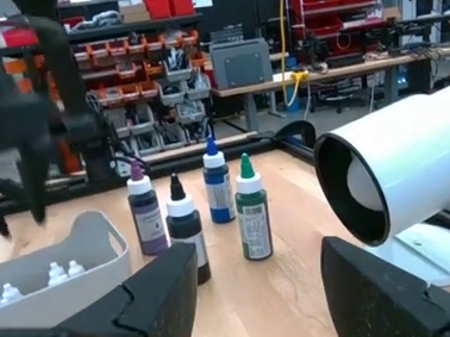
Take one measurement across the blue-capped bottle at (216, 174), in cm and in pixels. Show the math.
Real size ~ 11.6 cm
Edges: (209, 137), (225, 221)
Size in the image = sqrt((225 - 209)**2 + (221 - 137)**2) = 86 px
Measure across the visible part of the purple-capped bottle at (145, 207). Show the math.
Real size ~ 3.4 cm
Edges: (131, 211), (158, 204)
Size in the image = sqrt((158 - 131)**2 + (211 - 204)**2) = 28 px
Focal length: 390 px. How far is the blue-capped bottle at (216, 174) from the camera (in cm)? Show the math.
Distance = focal length * real size / size in the image = 390 * 11.6 / 86 = 52.6 cm
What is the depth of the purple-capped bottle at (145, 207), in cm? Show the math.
Distance = focal length * real size / size in the image = 390 * 3.4 / 28 = 47.4 cm
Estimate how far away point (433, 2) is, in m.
3.417
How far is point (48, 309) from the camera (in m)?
0.303
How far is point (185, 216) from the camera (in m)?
0.378
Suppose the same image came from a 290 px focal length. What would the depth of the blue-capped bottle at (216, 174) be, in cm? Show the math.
Distance = focal length * real size / size in the image = 290 * 11.6 / 86 = 39.1 cm
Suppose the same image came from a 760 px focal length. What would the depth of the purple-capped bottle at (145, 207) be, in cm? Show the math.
Distance = focal length * real size / size in the image = 760 * 3.4 / 28 = 92.3 cm
